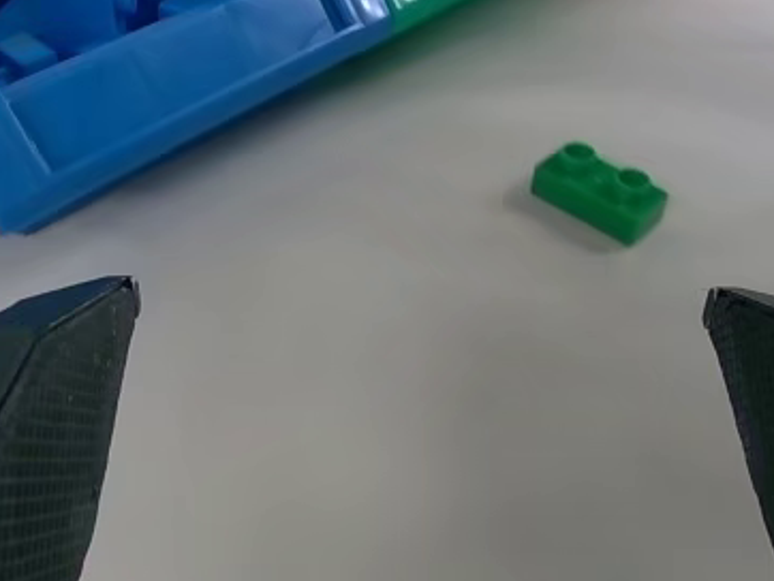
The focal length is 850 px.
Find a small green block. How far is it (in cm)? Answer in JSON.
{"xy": [618, 201], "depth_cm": 21.0}
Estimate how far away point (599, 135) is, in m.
0.245
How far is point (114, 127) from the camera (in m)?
0.194
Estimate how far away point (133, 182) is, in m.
0.233
